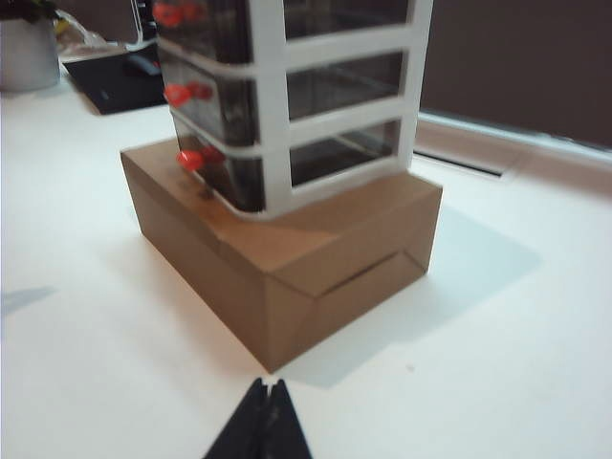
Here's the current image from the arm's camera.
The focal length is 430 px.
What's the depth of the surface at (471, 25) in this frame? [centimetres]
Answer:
60.3 cm
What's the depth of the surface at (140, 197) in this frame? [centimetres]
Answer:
41.0 cm
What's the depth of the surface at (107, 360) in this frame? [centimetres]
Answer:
31.3 cm
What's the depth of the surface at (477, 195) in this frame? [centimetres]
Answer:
50.9 cm
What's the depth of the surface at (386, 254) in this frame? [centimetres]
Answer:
33.3 cm
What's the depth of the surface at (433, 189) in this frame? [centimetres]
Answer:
33.6 cm
